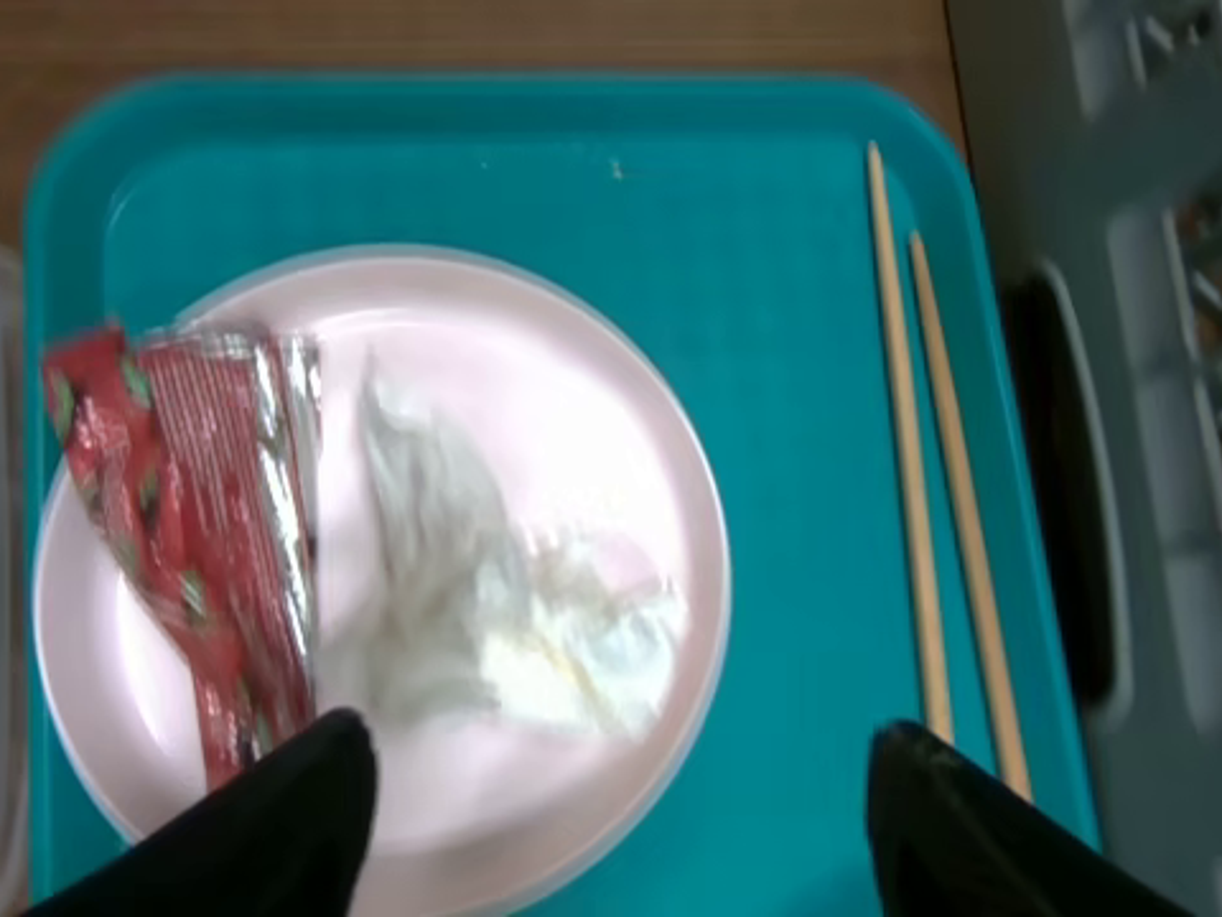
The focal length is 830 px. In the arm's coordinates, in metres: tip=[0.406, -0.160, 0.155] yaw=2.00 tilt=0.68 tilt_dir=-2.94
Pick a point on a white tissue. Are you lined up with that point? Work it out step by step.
White tissue: pixel (487, 599)
Going straight down, the gripper lands at: (526, 677)
Gap right in the picture: about -0.012 m
Gap up in the picture: about 0.023 m
Picture right, in the arm's axes = (cos(yaw), sin(yaw)) = (cos(2.00), sin(2.00)) = (-0.416, 0.909)
Picture up, in the arm's axes = (-sin(yaw), cos(yaw)) = (-0.909, -0.416)
Move = gap right * picture right + gap up * picture up = -0.012 * (-0.416, 0.909) + 0.023 * (-0.909, -0.416) = (-0.016, -0.020) m
New position = tip + move = (0.406, -0.160) + (-0.016, -0.020) = (0.390, -0.180) m
Length of the move = sqrt((-0.016)^2 + (-0.020)^2) = 0.026 m
Lined up (within 0.02 m)? 0.026 >= 0.02, so no
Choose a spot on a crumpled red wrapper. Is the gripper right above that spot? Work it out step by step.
Crumpled red wrapper: pixel (192, 551)
Going straight down, the gripper lands at: (526, 677)
Gap right in the picture: about -0.086 m
Gap up in the picture: about 0.032 m
Picture right, in the arm's axes = (cos(yaw), sin(yaw)) = (cos(2.00), sin(2.00)) = (-0.416, 0.909)
Picture up, in the arm's axes = (-sin(yaw), cos(yaw)) = (-0.909, -0.416)
Move = gap right * picture right + gap up * picture up = -0.086 * (-0.416, 0.909) + 0.032 * (-0.909, -0.416) = (0.007, -0.091) m
New position = tip + move = (0.406, -0.160) + (0.007, -0.091) = (0.413, -0.251) m
Length of the move = sqrt(0.007^2 + (-0.091)^2) = 0.091 m
Lined up (within 0.02 m)? 0.091 >= 0.02, so no
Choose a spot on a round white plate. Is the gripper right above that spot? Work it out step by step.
Round white plate: pixel (602, 357)
Going straight down, the gripper lands at: (526, 677)
Gap right in the picture: about 0.019 m
Gap up in the picture: about 0.095 m
Picture right, in the arm's axes = (cos(yaw), sin(yaw)) = (cos(2.00), sin(2.00)) = (-0.416, 0.909)
Picture up, in the arm's axes = (-sin(yaw), cos(yaw)) = (-0.909, -0.416)
Move = gap right * picture right + gap up * picture up = 0.019 * (-0.416, 0.909) + 0.095 * (-0.909, -0.416) = (-0.094, -0.022) m
New position = tip + move = (0.406, -0.160) + (-0.094, -0.022) = (0.312, -0.182) m
Length of the move = sqrt((-0.094)^2 + (-0.022)^2) = 0.097 m
Lined up (within 0.02 m)? 0.097 >= 0.02, so no
